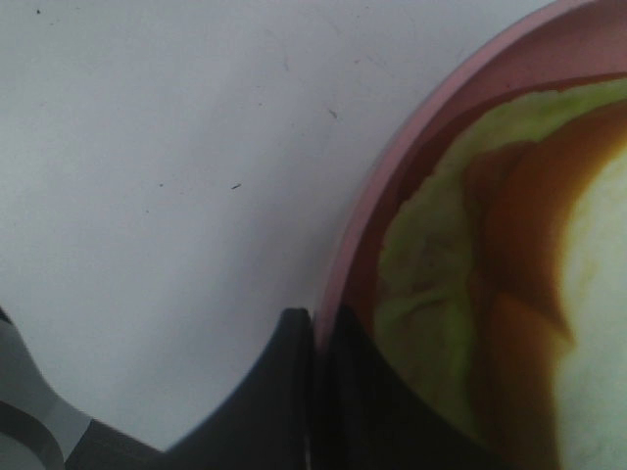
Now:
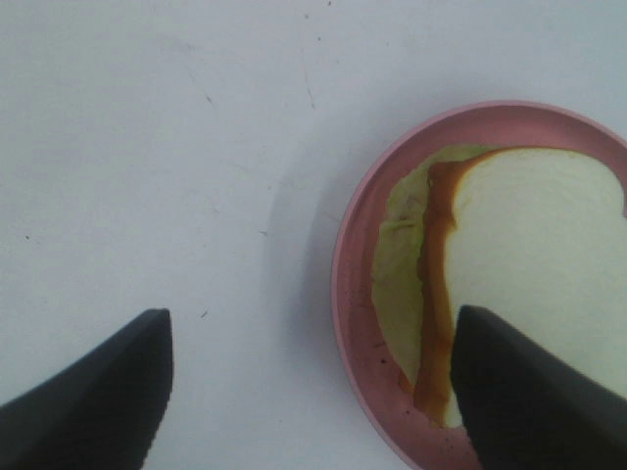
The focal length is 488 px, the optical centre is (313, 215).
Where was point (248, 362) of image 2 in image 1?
[269, 259]
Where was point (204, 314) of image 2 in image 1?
[234, 189]
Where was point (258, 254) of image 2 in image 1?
[315, 137]
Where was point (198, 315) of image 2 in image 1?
[226, 188]
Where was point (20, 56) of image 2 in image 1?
out of view
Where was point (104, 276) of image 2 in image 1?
[123, 102]
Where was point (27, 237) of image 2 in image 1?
[34, 17]
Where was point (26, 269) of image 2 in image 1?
[23, 60]
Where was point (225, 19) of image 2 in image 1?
out of view
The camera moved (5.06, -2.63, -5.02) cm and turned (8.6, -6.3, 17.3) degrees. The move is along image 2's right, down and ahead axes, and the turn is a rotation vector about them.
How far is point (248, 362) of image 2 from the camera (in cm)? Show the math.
In image 1: (269, 259)
Lens distortion: small
Corrected for the turn = (269, 259) rotated by (-8.6, 6.3, -17.3) degrees = (348, 337)
Parallax in x = 348 - 248 = 100 px
Pixels from centre = 348 - 313 = 35 px
Depth = (focal length × move right - pixels from centre × move ahead) / parallax = (488 × 5.06 - 35 × (-5.02)) / 100 = (2469.28 - (-175.7)) / 100 = 2644.98 / 100 = 26.4 cm
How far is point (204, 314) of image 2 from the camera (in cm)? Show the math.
In image 1: (234, 189)
Lens distortion: small
Corrected for the turn = (234, 189) rotated by (-8.6, 6.3, -17.3) degrees = (294, 278)
Parallax in x = 294 - 204 = 90 px
Pixels from centre = 294 - 313 = -19 px
Depth = (focal length × move right - pixels from centre × move ahead) / parallax = (488 × 5.06 - (-19) × (-5.02)) / 90 = (2469.28 - 95.38) / 90 = 2373.9 / 90 = 26.4 cm
